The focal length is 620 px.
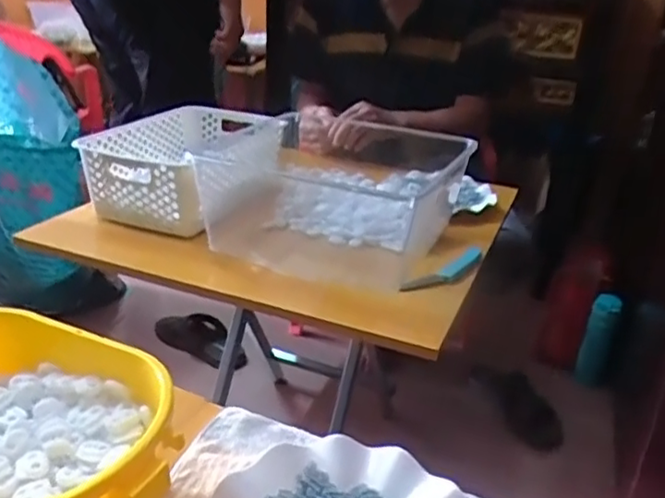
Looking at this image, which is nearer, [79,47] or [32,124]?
[32,124]

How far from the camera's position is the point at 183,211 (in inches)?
33.05

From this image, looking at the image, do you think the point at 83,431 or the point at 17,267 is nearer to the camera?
the point at 83,431

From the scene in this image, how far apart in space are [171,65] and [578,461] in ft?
4.018

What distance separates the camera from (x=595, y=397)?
4.243 feet

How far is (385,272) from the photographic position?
85.6cm

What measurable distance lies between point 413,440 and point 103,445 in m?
1.011

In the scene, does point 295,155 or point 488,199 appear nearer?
point 488,199

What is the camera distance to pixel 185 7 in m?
1.345

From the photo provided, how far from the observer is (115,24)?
141.4 cm

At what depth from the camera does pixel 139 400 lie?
1.444ft

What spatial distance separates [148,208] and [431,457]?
32.64 inches

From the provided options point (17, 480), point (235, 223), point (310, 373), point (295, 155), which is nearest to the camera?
point (17, 480)

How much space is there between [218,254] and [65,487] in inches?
17.28

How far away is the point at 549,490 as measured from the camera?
4.157 ft

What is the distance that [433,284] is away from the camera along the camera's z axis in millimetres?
784

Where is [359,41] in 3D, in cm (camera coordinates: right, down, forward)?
(5.8, -44.1, 131.8)

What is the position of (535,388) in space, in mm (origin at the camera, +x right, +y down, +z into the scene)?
(410, 283, 1259)

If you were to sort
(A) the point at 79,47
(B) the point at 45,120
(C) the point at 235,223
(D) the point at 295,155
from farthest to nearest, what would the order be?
(A) the point at 79,47 > (B) the point at 45,120 > (D) the point at 295,155 > (C) the point at 235,223

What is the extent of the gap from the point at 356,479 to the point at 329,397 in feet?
2.719

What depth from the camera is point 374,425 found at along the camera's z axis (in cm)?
133.0

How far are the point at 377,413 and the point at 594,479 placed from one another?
446 mm

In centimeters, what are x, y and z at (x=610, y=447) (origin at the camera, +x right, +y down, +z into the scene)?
(54.5, 39.0, 121.8)
